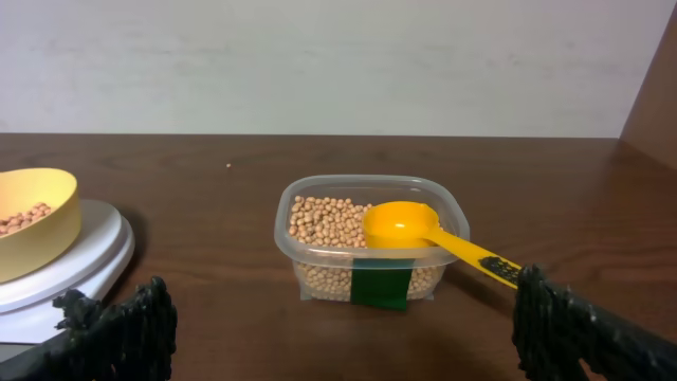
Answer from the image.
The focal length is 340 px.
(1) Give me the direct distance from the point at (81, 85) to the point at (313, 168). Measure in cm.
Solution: approximately 41.4 cm
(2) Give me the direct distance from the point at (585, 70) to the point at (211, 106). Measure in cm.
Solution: approximately 63.1 cm
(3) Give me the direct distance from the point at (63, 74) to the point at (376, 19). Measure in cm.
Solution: approximately 50.9 cm
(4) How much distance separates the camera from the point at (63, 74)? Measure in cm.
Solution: approximately 55.2 cm
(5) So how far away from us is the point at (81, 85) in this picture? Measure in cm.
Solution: approximately 56.1 cm
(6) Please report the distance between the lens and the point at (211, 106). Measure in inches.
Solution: approximately 23.0 in
